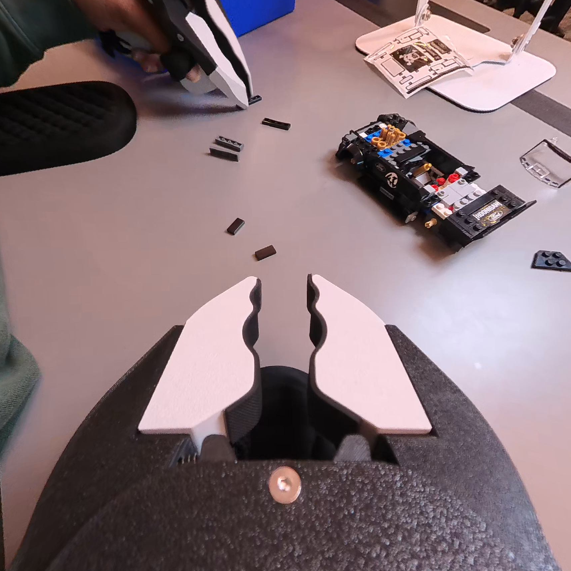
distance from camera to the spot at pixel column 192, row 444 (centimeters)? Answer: The spot at pixel column 192, row 444 sits about 6.1 centimeters away.
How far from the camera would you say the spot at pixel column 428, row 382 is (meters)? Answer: That's 0.073 meters.
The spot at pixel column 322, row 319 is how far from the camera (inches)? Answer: Close to 3.8 inches.
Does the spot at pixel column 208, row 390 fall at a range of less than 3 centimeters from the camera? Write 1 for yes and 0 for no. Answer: 0
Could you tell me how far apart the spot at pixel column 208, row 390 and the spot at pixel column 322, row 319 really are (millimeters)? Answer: They're about 45 millimeters apart.
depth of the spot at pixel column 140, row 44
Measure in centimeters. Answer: Close to 27.8 centimeters.
